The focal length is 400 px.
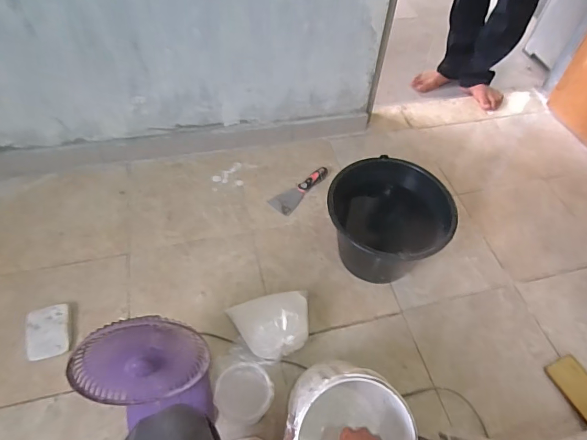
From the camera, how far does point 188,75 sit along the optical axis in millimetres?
979

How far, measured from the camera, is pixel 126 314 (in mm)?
863

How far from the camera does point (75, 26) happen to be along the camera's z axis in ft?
2.751

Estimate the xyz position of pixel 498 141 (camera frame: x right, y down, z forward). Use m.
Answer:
(0.666, -0.256, 1.260)

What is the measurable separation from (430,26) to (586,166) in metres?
0.941

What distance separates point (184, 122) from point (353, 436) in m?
0.843

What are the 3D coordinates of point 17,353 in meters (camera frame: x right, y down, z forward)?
(-0.535, 0.259, 0.796)

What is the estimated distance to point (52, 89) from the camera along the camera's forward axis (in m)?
0.922

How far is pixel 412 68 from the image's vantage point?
156.4 centimetres

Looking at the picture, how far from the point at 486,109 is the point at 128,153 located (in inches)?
44.70

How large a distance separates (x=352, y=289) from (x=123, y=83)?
0.723 m

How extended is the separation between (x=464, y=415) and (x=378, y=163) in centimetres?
54.9

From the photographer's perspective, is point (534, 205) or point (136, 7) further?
point (534, 205)

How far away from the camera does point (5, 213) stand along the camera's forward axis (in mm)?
961

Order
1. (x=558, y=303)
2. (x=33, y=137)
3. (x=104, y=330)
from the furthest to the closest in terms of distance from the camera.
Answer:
(x=33, y=137) > (x=558, y=303) > (x=104, y=330)

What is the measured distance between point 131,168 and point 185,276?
0.357 m

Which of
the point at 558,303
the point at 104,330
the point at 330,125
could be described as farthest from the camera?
the point at 330,125

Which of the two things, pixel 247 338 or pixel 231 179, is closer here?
pixel 247 338

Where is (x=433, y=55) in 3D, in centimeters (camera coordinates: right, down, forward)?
(57.7, -67.7, 160.3)

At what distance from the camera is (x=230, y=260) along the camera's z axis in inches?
37.43

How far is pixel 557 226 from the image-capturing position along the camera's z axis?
1040mm

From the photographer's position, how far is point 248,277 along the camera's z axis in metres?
0.924

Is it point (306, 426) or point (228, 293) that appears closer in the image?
point (306, 426)
